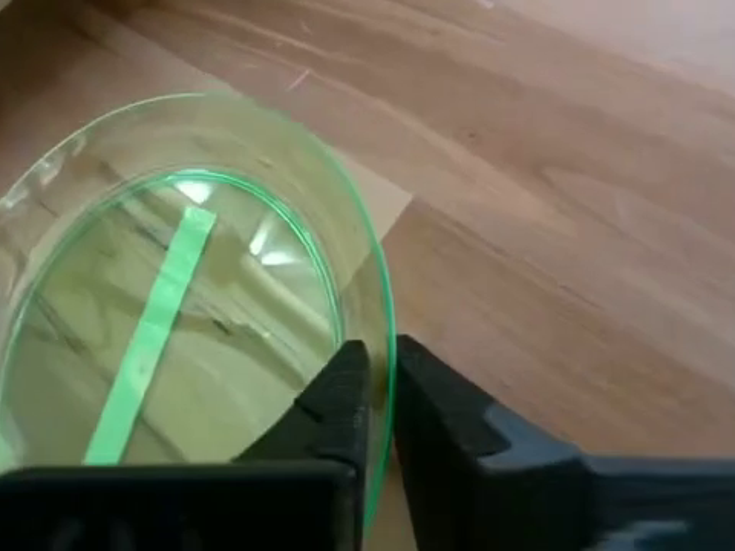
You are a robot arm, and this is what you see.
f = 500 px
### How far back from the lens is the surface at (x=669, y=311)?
10.8 cm.

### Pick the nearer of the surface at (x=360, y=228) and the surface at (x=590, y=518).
The surface at (x=590, y=518).

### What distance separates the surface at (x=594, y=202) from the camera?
11.8 cm.

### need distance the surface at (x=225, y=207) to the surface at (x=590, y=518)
13.6 cm.

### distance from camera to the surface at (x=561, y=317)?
11.5 cm.

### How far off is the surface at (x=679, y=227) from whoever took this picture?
11.1 cm.

